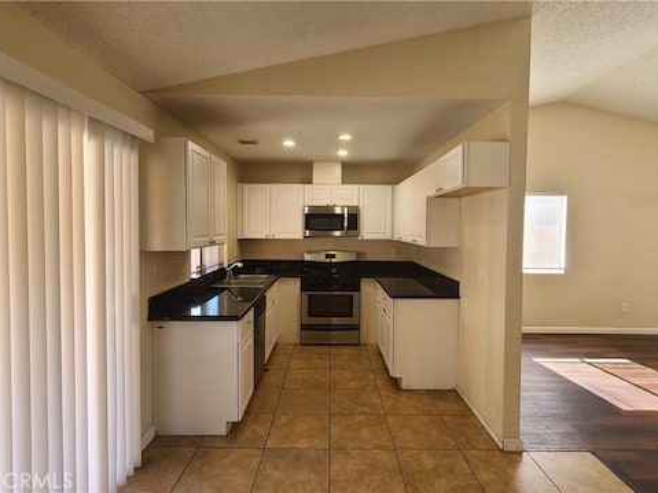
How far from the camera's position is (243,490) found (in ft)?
7.36

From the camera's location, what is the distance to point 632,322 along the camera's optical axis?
17.8ft

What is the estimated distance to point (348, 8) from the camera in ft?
7.09

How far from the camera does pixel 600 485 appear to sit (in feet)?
7.46

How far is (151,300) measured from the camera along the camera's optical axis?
110 inches

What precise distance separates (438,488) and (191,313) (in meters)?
1.94

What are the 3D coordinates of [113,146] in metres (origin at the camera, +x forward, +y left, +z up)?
(2.24, 1.23, 0.57)

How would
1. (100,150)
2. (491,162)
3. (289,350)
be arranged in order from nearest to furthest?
(100,150), (491,162), (289,350)

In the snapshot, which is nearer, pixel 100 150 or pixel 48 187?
pixel 48 187

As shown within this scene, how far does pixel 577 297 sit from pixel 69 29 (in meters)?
6.19

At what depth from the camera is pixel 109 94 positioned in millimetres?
2295

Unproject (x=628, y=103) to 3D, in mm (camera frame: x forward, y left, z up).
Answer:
(4840, -3784, 1805)

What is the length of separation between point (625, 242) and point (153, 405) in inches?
240

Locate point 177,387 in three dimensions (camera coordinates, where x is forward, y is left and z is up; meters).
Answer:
(2.81, 1.08, -1.01)

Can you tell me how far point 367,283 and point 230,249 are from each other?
182 cm

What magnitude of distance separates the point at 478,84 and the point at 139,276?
2635mm

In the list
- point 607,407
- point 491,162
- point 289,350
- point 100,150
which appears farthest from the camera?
point 289,350

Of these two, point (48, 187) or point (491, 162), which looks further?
point (491, 162)

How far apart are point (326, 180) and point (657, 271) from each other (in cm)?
483

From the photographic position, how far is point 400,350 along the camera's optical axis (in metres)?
3.61

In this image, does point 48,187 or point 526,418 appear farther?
point 526,418

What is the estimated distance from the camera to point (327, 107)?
9.59 feet

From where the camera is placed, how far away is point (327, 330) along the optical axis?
499 cm
